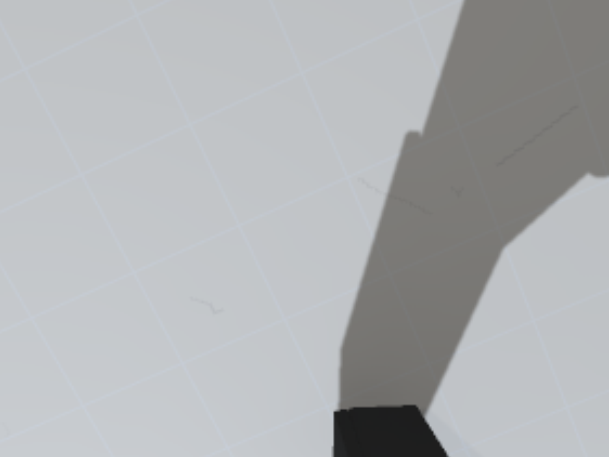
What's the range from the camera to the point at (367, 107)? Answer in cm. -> 12.1
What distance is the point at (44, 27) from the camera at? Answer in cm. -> 11.1
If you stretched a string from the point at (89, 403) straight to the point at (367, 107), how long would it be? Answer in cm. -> 5.1
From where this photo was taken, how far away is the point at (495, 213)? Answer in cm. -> 12.8
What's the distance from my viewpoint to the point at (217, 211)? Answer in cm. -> 12.3
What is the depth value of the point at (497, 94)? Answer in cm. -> 12.2
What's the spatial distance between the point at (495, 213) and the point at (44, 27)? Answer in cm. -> 5.7
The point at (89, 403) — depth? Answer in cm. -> 13.0
